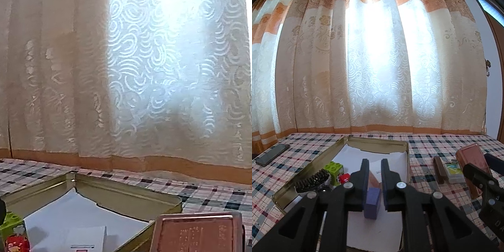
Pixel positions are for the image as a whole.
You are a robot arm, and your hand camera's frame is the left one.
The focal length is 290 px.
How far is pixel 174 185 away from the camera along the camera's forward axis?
0.51m

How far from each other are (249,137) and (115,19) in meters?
0.33

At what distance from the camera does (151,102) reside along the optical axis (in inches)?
22.02

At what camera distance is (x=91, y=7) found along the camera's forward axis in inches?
21.38

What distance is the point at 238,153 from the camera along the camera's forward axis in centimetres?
48.0

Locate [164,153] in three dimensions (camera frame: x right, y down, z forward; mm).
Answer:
(76, 54, 566)

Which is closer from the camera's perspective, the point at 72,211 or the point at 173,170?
the point at 72,211

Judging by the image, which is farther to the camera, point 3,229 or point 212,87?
point 212,87

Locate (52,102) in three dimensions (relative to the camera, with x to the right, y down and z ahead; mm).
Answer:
(-168, -57, 641)

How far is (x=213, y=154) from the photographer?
1.645ft

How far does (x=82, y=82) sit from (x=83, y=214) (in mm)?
290

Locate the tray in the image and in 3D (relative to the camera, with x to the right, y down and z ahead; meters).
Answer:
(114, 198), at (-0.017, 0.099, 0.392)

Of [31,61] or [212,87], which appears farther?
[31,61]

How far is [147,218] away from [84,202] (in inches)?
4.17

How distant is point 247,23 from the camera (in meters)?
0.43

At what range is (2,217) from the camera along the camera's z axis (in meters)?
0.16

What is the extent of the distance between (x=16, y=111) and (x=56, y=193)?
0.36 metres

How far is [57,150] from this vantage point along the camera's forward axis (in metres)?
0.67
